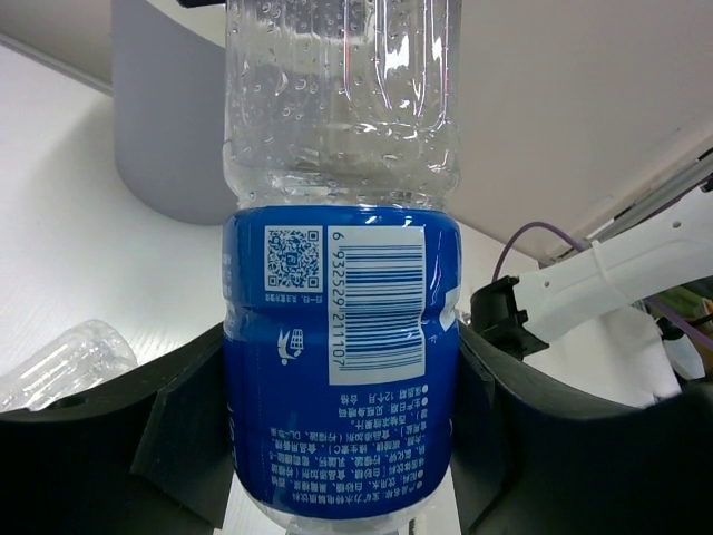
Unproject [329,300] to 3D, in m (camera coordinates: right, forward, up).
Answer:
(-0.007, 0.092, -0.007)

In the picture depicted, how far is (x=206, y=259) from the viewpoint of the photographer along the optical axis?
19.83 inches

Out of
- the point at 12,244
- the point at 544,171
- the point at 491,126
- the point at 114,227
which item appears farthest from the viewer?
the point at 544,171

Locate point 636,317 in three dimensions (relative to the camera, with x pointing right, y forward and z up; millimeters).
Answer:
(586, 919, -105)

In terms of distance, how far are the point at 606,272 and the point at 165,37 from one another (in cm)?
42.6

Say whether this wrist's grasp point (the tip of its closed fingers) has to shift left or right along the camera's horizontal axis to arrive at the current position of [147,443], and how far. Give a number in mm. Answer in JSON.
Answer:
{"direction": "left", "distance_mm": 30}

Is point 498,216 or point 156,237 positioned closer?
point 156,237

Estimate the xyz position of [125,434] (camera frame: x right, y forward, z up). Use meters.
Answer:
(-0.037, 0.068, -0.026)

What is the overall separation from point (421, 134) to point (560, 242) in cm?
77.5

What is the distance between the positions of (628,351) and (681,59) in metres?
0.522

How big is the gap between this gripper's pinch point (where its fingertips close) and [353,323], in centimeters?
5.6

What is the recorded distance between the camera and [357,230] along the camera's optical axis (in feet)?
0.303

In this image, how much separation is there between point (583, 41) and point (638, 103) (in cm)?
12.8

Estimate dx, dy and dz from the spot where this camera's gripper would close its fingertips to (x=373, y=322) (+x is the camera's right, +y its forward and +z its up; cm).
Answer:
(1.0, -5.5, 0.7)

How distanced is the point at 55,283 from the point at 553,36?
0.618m

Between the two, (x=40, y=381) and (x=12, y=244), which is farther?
(x=12, y=244)

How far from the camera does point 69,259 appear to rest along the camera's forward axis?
42.9cm

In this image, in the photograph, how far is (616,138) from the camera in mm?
628

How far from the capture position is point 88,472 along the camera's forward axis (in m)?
0.059

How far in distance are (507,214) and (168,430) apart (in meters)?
0.746

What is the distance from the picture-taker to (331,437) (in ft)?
0.312

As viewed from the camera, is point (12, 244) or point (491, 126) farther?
point (491, 126)

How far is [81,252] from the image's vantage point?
1.437 ft

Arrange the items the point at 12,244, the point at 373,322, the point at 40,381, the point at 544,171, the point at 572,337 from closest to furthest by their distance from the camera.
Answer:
the point at 373,322 → the point at 40,381 → the point at 12,244 → the point at 544,171 → the point at 572,337

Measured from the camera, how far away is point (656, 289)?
1.256ft

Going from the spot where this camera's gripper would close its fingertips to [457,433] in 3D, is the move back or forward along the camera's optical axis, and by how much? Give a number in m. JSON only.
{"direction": "back", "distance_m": 0.038}

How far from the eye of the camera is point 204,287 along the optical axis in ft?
1.586
